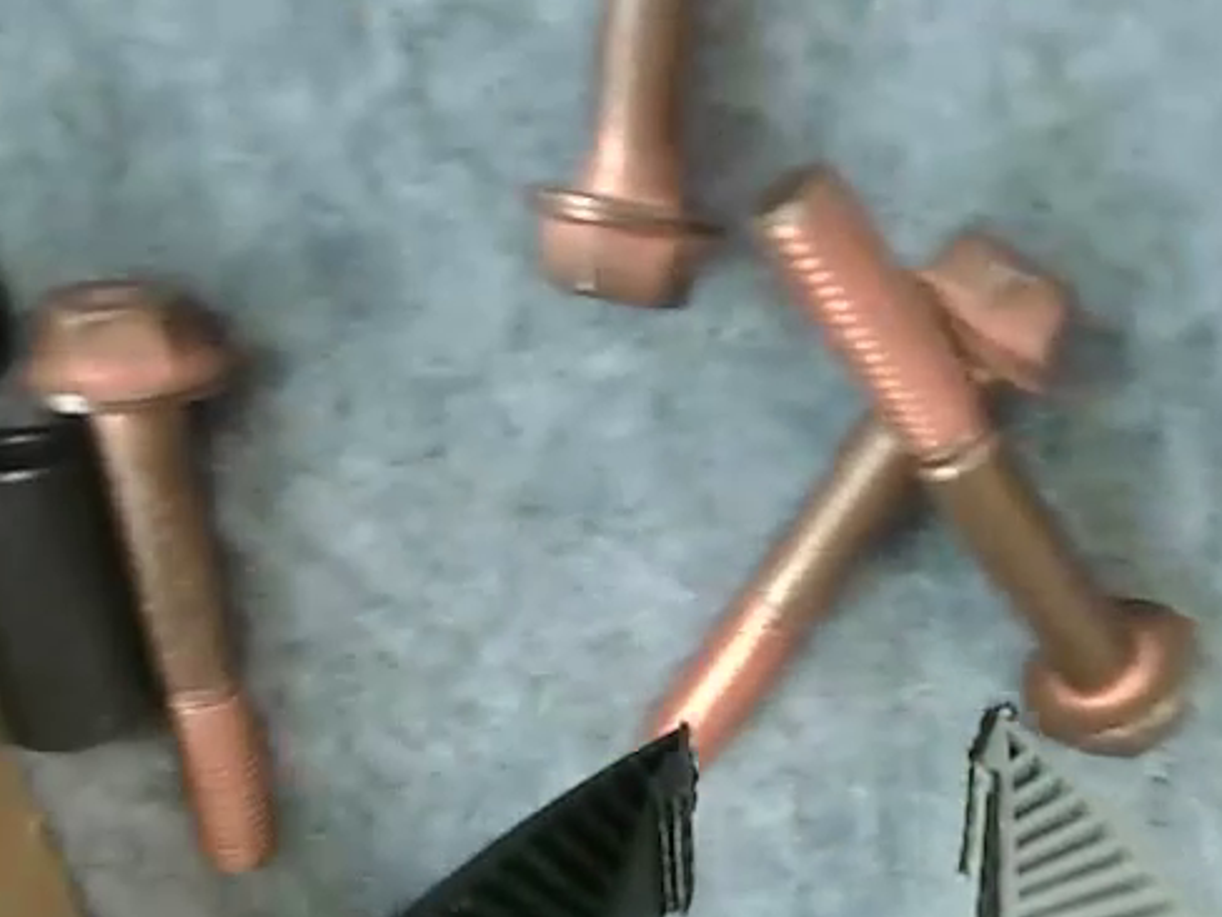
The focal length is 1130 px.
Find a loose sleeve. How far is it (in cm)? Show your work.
Position in the image: (48, 582)
Edge pixels: (2, 428), (90, 747)
Span in pixels = sqrt((90 - 2)**2 + (747 - 428)**2) = 331 px
Real span ~ 3.9 cm
Distance from the camera = focal length * real span / span in pixels = 1130 * 3.9 / 331 = 13.3 cm
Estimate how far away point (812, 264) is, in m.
0.106
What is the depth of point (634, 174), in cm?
11.0
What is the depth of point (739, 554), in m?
0.138
